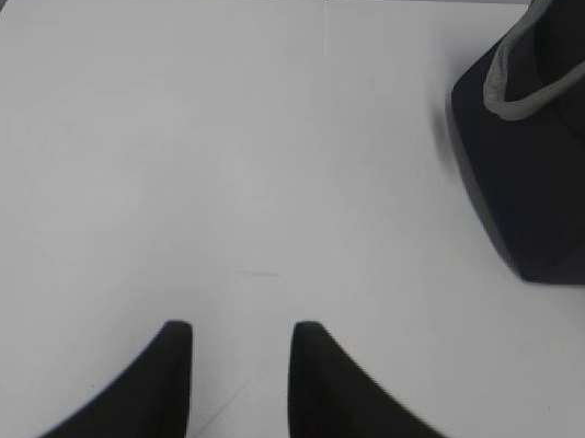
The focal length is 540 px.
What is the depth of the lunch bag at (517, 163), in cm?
44.6
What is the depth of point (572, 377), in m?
0.369
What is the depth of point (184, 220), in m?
0.465
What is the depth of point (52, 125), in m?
0.548
